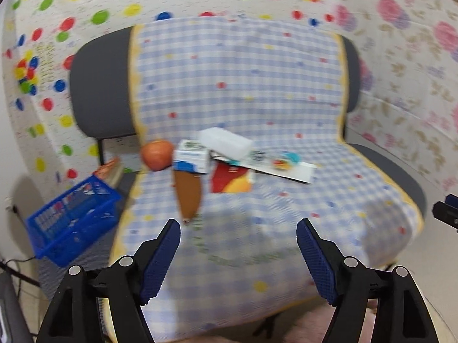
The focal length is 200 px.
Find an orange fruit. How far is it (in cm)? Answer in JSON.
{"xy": [157, 155], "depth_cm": 39.4}
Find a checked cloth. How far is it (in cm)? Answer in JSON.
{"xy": [267, 210], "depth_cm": 29.3}
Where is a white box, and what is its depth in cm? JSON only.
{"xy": [226, 143], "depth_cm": 37.6}
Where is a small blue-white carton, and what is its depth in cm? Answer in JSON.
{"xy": [191, 161], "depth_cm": 36.2}
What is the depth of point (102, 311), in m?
0.152
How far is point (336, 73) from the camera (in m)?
0.456
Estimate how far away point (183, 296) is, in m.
0.188
